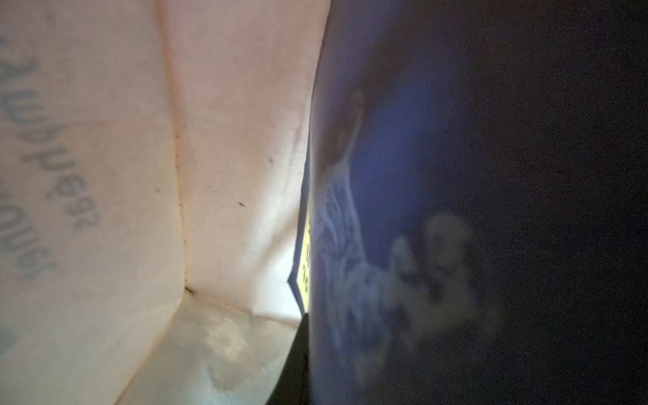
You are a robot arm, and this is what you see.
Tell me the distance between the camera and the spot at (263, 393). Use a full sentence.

The camera sees the spot at (263, 393) at a depth of 170 millimetres.

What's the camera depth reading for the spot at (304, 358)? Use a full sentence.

In this image, the depth of the spot at (304, 358) is roughly 69 millimetres.

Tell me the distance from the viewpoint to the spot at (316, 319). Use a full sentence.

The picture puts the spot at (316, 319) at a depth of 78 millimetres.

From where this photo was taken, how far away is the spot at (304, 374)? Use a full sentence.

The spot at (304, 374) lies at roughly 65 millimetres from the camera.

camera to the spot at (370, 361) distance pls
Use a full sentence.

The z-distance from the camera to the spot at (370, 361) is 61 millimetres.

